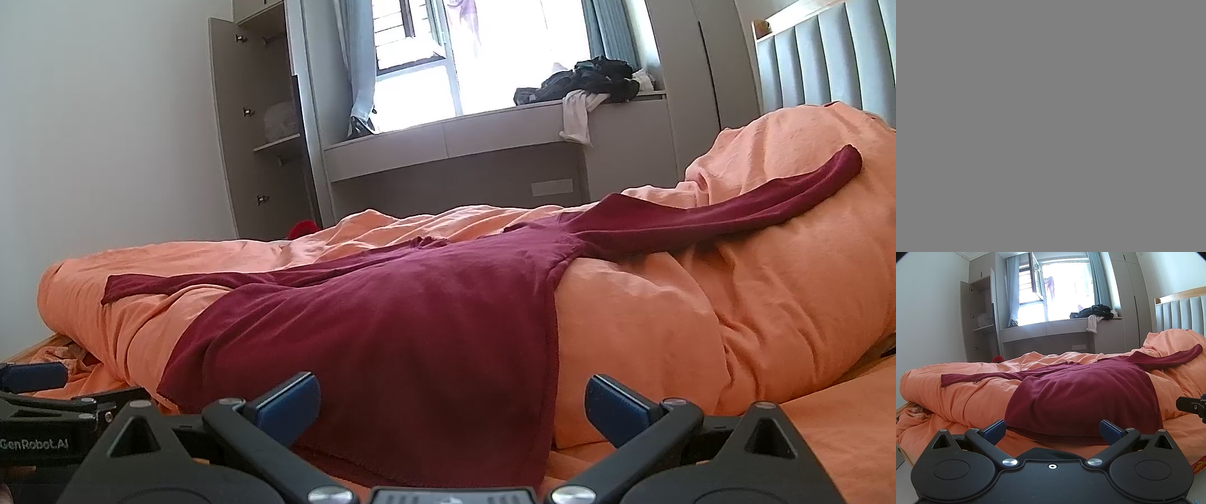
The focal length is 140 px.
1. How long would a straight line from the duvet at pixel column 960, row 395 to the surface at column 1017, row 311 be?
Around 7.5 feet.
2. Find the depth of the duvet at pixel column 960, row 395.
About 1.3 feet.
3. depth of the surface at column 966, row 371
The depth is 2.4 feet.
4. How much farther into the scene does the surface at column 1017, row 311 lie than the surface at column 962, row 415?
6.1 feet behind.
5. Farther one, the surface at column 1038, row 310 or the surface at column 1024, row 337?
The surface at column 1038, row 310 is more distant.
